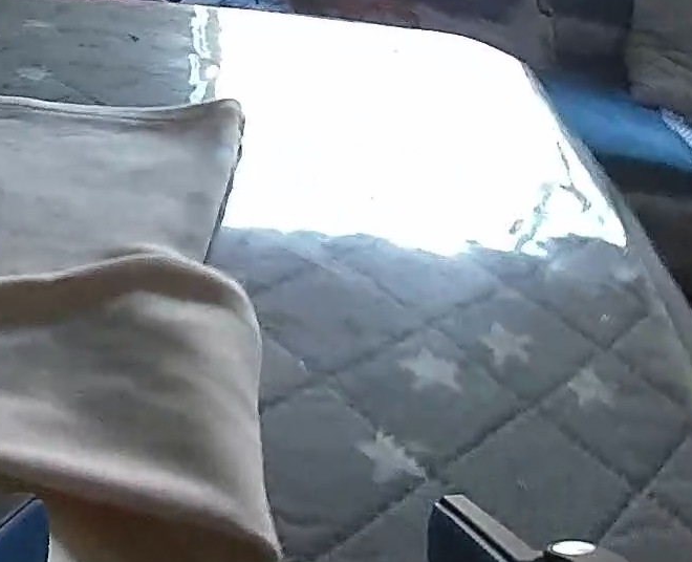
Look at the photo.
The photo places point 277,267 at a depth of thirty-one centimetres.
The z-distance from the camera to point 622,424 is twenty-seven centimetres.
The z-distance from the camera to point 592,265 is thirty-six centimetres.
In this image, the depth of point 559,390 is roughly twenty-eight centimetres.
